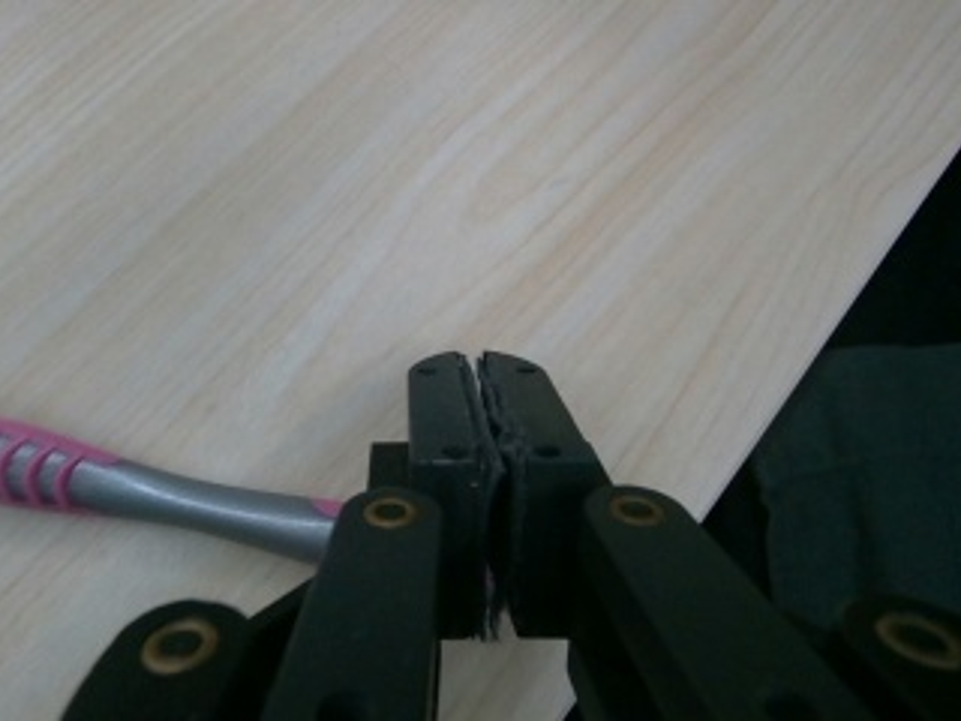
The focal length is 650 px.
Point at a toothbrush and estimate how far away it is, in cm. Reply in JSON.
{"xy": [10, 467], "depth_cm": 10.5}
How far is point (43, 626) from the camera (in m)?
0.10
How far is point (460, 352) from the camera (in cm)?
11.8
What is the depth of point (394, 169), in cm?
13.0
